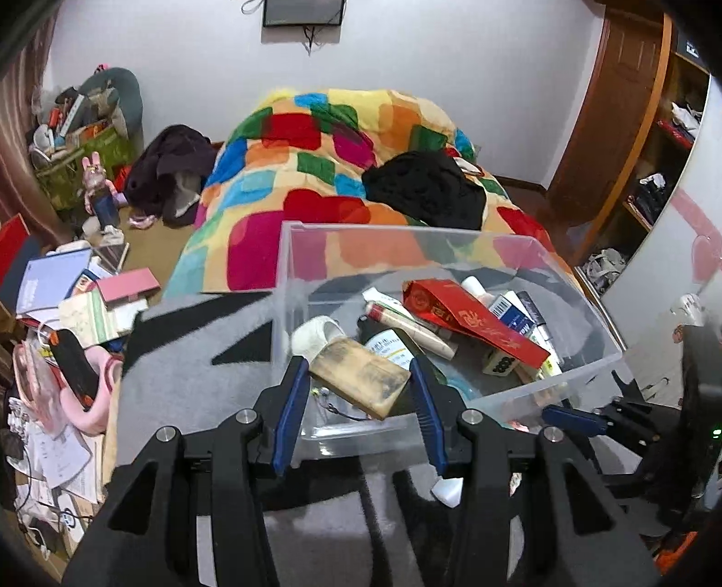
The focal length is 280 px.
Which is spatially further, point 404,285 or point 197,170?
point 197,170

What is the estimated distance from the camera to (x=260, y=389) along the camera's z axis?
181mm

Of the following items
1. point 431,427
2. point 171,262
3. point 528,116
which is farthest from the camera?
point 528,116

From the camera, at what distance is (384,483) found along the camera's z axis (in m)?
0.149

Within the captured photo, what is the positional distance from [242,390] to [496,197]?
0.774 metres

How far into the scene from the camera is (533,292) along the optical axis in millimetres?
263

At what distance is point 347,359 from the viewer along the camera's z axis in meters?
0.123

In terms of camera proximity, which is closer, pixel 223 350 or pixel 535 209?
pixel 223 350

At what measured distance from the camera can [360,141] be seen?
714mm

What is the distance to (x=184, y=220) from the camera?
0.696 metres

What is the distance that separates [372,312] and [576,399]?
0.728 feet

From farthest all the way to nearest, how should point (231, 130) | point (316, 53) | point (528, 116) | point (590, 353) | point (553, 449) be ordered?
point (528, 116) > point (231, 130) > point (316, 53) > point (590, 353) > point (553, 449)

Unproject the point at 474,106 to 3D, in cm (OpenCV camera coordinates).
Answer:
(75.9, -125.5, 146.7)

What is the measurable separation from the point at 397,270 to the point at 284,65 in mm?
1541

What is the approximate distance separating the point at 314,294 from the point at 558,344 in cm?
24.5

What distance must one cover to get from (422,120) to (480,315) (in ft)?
2.526

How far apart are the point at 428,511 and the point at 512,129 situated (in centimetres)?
230.0

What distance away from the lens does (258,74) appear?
1101mm

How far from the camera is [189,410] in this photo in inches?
6.27

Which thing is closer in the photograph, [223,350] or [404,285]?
[223,350]

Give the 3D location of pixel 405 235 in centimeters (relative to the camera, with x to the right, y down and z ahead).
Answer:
(3.7, -4.8, 22.9)

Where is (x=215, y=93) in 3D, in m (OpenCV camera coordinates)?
(-0.812, -1.110, 1.107)

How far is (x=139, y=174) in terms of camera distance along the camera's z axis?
58.1 centimetres
